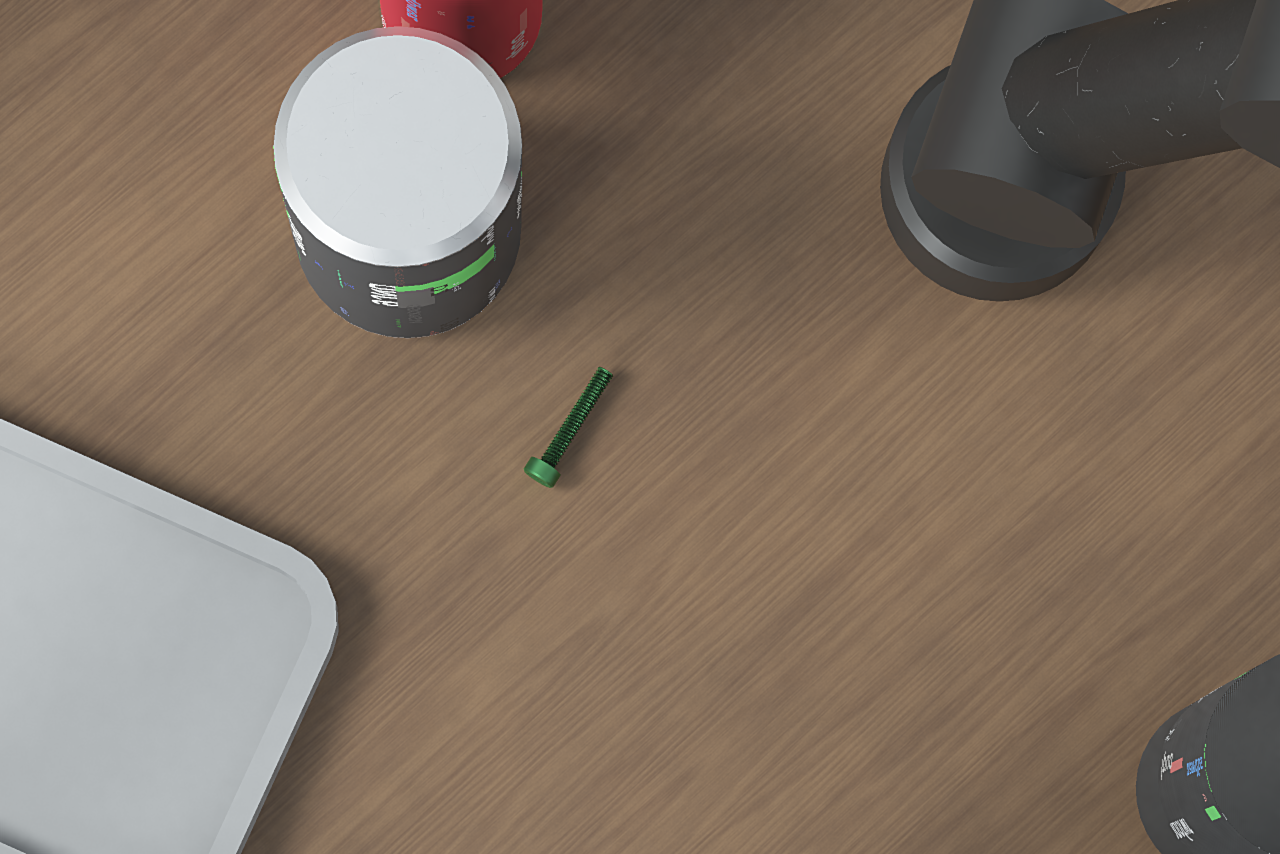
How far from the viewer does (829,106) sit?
117.3 cm

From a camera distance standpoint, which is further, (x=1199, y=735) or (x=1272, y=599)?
(x=1272, y=599)

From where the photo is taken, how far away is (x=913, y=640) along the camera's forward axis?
114.0 cm

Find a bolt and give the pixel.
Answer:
(567, 431)

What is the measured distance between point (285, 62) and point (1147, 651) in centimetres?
34.2

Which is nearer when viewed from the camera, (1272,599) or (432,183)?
(432,183)

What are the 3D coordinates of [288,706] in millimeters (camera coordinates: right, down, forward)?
(-111, 88, 1115)

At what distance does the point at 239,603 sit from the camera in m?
1.13

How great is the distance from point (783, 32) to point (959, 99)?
129mm

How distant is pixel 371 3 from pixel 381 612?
204 mm

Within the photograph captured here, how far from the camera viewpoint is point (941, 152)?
1058 millimetres

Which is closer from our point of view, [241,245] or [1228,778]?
[1228,778]

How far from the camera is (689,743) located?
3.713 feet

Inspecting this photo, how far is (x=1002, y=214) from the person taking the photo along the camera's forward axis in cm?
107.8

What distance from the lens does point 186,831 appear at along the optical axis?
1.12 m

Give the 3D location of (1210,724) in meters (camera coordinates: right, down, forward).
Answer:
(0.165, 0.086, 1.021)

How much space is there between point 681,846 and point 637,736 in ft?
0.12

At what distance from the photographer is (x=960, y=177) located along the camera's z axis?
3.464 feet
